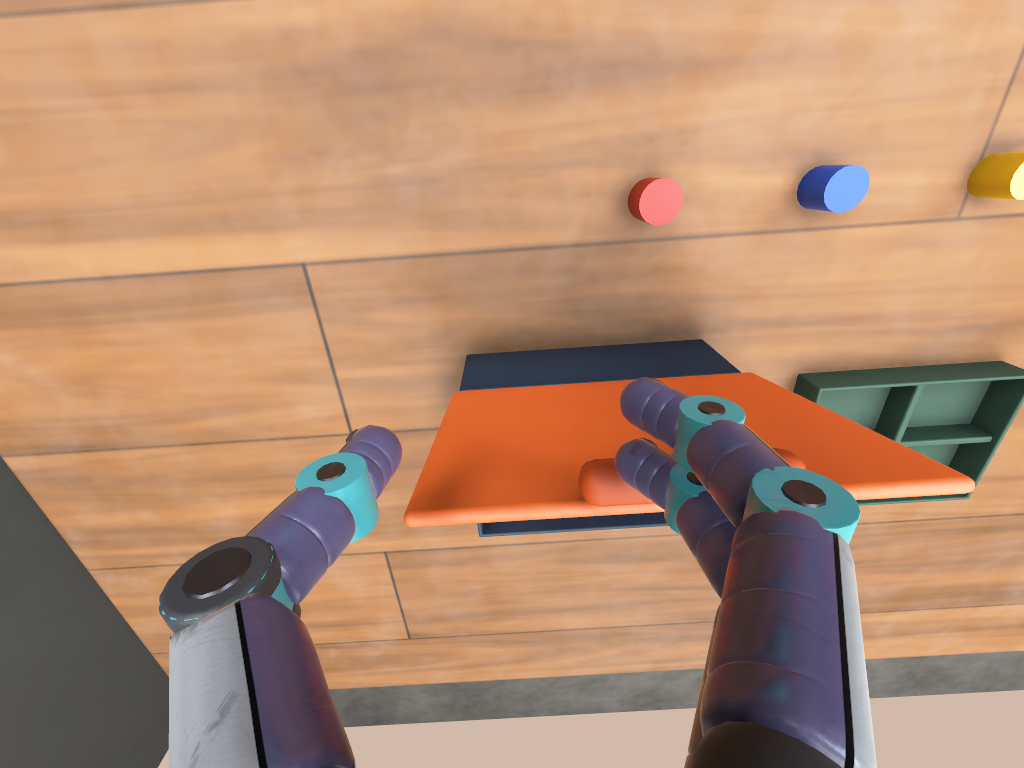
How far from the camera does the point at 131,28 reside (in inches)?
9.03

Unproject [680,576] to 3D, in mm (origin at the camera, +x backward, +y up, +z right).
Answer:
(-439, -202, 176)

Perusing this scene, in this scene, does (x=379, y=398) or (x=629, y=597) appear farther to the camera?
(x=629, y=597)

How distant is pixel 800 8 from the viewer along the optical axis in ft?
0.757

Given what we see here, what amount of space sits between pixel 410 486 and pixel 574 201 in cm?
27.0

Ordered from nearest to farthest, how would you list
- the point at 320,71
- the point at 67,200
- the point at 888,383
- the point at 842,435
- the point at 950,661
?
the point at 842,435 → the point at 320,71 → the point at 67,200 → the point at 888,383 → the point at 950,661

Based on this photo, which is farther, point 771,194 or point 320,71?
point 771,194

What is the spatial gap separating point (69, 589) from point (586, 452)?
2.265 metres

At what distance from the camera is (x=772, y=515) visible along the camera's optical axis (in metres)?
0.064

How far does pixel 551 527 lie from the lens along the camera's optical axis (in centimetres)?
32.7

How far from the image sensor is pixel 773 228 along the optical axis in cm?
28.3

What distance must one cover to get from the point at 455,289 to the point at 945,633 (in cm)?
68.5

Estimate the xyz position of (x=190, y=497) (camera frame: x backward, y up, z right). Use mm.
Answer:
(-379, -103, -291)

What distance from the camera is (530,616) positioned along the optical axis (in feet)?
1.522

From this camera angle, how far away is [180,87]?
0.242 metres

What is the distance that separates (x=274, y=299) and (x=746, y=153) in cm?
32.9

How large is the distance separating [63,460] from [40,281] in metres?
0.163

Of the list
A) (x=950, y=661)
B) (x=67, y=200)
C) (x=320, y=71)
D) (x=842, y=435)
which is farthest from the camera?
(x=950, y=661)

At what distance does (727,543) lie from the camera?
0.278 feet

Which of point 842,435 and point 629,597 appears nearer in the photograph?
point 842,435

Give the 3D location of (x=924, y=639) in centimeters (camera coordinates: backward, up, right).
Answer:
(-49.7, -30.3, 48.9)

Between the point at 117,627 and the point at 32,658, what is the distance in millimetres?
303

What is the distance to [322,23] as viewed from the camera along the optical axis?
230 millimetres
